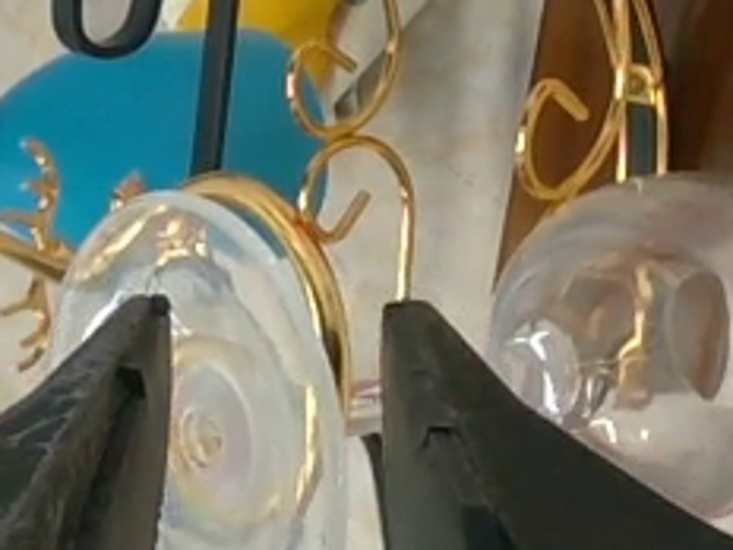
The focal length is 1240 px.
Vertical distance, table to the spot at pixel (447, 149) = 0.0 centimetres.
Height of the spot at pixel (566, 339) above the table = 19.1 centimetres.
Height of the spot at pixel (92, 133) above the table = 18.3 centimetres.
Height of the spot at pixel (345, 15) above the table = 2.5 centimetres.
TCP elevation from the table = 28.2 centimetres.
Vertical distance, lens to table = 37.7 centimetres.
